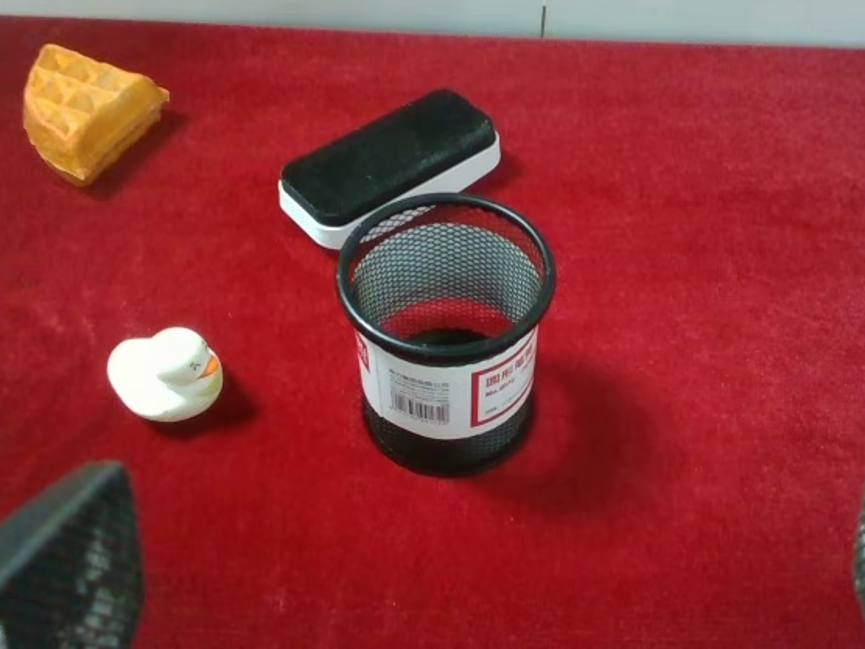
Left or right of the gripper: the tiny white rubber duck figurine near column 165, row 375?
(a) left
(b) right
(a)
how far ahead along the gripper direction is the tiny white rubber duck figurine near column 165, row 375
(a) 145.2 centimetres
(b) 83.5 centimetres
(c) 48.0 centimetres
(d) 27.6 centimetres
(d)
